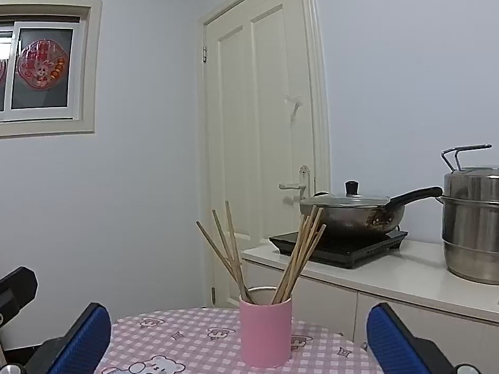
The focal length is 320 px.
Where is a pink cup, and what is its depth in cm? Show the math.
Position in the image: (264, 324)
Edge pixels: (240, 327), (291, 327)
Size in the image = 291 - 240 = 51 px
True size ~ 7.5 cm
Distance from the camera = focal length * true size / size in the image = 320 * 7.5 / 51 = 47.1 cm
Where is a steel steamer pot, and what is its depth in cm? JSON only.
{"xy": [496, 211], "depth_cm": 50.1}
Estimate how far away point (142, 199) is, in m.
1.841
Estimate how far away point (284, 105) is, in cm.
140.7
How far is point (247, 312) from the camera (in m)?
0.454
